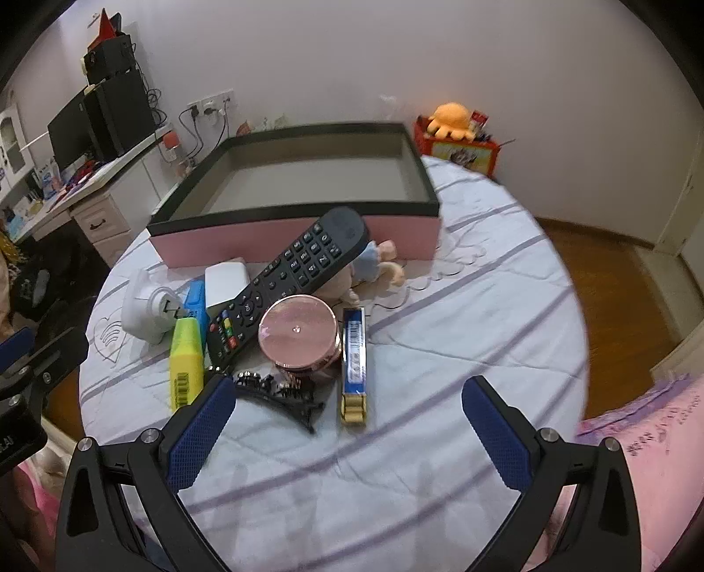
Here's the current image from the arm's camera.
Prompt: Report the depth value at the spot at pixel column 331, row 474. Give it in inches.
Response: 5.4 inches

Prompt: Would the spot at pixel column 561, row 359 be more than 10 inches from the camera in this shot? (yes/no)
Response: No

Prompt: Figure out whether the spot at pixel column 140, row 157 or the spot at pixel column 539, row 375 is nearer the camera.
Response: The spot at pixel column 539, row 375

